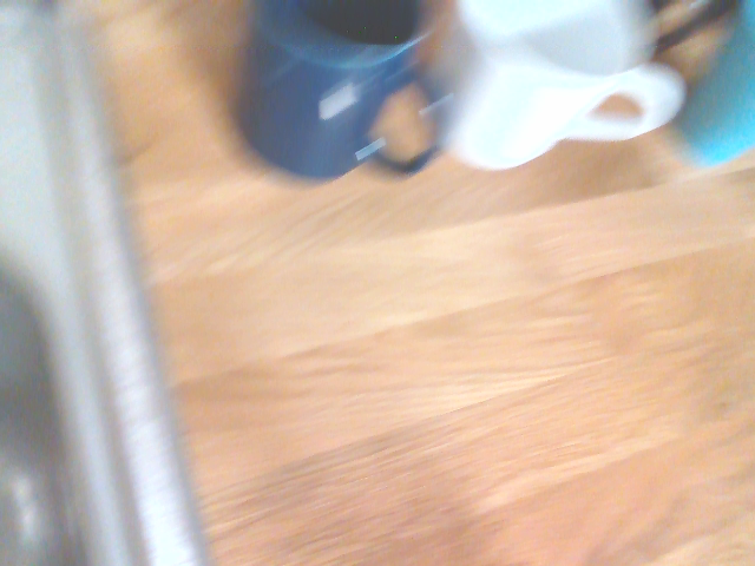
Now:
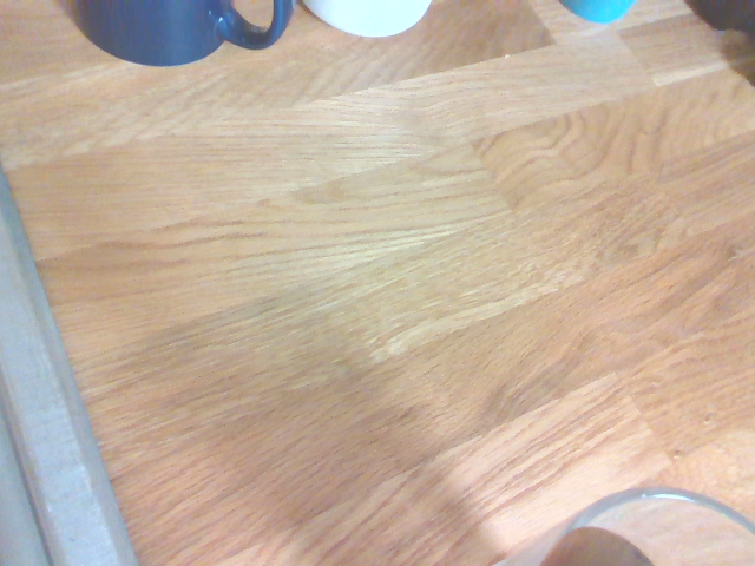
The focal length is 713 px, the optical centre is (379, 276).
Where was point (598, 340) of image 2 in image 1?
[691, 503]
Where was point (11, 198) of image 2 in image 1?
[152, 318]
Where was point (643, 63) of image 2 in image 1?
[743, 209]
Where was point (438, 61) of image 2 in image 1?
[549, 196]
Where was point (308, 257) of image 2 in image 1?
[421, 396]
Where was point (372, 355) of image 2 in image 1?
[477, 505]
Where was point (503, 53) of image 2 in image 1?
[609, 193]
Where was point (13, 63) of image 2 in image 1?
[158, 174]
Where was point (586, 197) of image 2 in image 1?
[685, 349]
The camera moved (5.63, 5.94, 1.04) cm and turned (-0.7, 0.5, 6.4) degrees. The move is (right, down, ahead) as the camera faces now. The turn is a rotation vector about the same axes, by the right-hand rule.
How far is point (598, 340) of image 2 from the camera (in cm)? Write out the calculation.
In image 1: (691, 503)
Lens distortion: small
Without the rotation = (691, 503) rotated by (0.7, -0.5, -6.4) degrees = (705, 457)
Disparity in y = 457 − 340 = 117 px
Pixels from centre = 457 − 276 = 181 px
Depth = (focal length × move down − pixels from centre × move ahead) / disparity = (713 × 5.94 − 181 × 1.04) / 117 = (4235.22 − 188.24) / 117 = 4046.98 / 117 = 34.6 cm
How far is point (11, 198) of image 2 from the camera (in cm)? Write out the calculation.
In image 1: (152, 318)
Lens distortion: small
Without the rotation = (152, 318) rotated by (0.7, -0.5, -6.4) degrees = (151, 335)
Disparity in x = 151 − 11 = 140 px
Pixels from centre = 151 − 379 = -228 px
Depth = (focal length × move right − pixels from centre × move ahead) / disparity = (713 × 5.63 − (-228) × 1.04) / 140 = (4014.19 − (-237.12)) / 140 = 4251.31 / 140 = 30.4 cm
